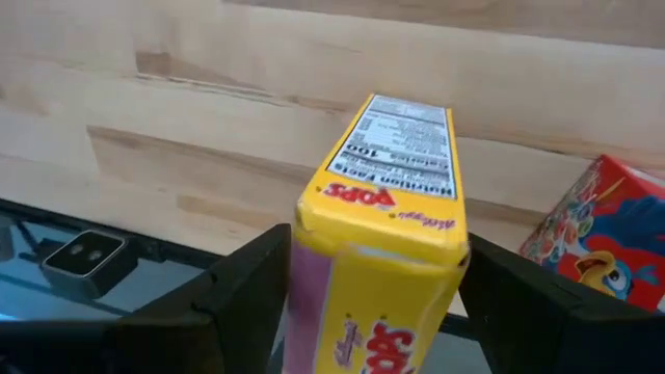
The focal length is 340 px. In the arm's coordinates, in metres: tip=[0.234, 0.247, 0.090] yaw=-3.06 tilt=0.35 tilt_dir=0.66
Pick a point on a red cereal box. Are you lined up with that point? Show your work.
Red cereal box: pixel (602, 244)
Where the gripper would land: (370, 244)
Offset right in the image: about 0.091 m
Offset up in the image: about -0.023 m
Image right, in the arm's axes = (cos(yaw), sin(yaw)) = (cos(-3.06), sin(-3.06)) = (-0.997, -0.082)
Image up, in the arm's axes = (-sin(yaw), cos(yaw)) = (0.082, -0.997)
Move = offset right * image right + offset up * image up = 0.091 * (-0.997, -0.082) + (-0.023) * (0.082, -0.997) = (-0.093, 0.015) m
Goal = tip + move = (0.234, 0.247) + (-0.093, 0.015) = (0.141, 0.262) m
Length of the move = sqrt((-0.093)^2 + 0.015^2) = 0.094 m
Lined up (within 0.02 m)? 0.094 >= 0.02, so no
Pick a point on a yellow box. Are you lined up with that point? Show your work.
Yellow box: pixel (390, 244)
Where the gripper would land: (370, 244)
Offset right in the image: about 0.009 m
Offset up in the image: about 0.023 m
Image right, in the arm's axes = (cos(yaw), sin(yaw)) = (cos(-3.06), sin(-3.06)) = (-0.997, -0.082)
Image up, in the arm's axes = (-sin(yaw), cos(yaw)) = (0.082, -0.997)
Move = offset right * image right + offset up * image up = 0.009 * (-0.997, -0.082) + 0.023 * (0.082, -0.997) = (-0.007, -0.024) m
Goal = tip + move = (0.234, 0.247) + (-0.007, -0.024) = (0.227, 0.223) m
Length of the move = sqrt((-0.007)^2 + (-0.024)^2) = 0.025 m
Lined up (within 0.02 m)? 0.025 >= 0.02, so no
